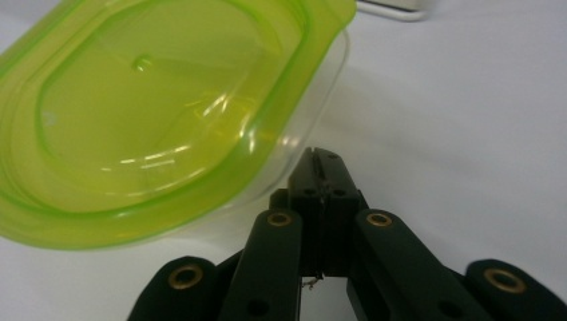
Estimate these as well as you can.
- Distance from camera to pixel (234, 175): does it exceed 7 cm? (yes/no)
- yes
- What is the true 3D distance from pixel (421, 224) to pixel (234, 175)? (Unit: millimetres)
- It's about 76 mm.
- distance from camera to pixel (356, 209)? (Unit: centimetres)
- Approximately 7.6 cm.
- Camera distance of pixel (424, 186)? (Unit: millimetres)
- It's 121 mm away.
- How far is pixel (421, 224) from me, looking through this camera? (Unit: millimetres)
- It's 114 mm away.
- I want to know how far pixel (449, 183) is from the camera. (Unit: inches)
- That's 4.7 in.
